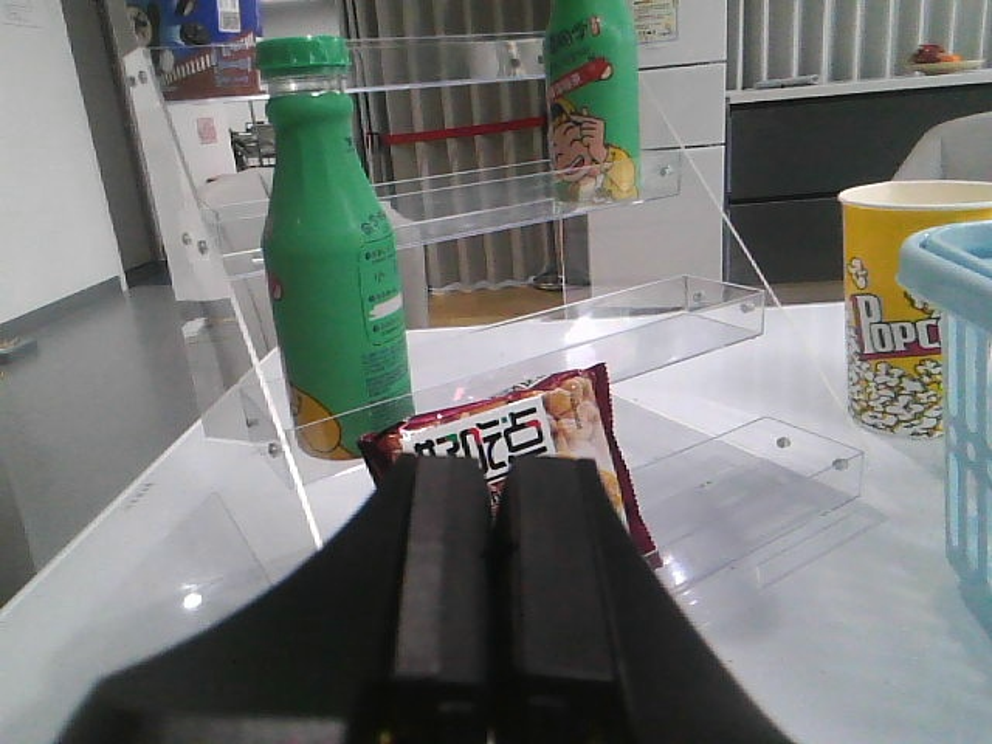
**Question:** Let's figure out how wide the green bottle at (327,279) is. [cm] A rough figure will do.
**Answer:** 7 cm

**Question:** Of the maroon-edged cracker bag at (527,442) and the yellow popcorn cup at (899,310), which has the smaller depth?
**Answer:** The maroon-edged cracker bag

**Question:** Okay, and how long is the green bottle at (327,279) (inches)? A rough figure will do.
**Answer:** 8 in

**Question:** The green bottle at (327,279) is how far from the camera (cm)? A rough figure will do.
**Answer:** 36 cm

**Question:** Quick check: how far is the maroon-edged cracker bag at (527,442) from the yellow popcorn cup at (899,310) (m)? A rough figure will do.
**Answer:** 0.32 m

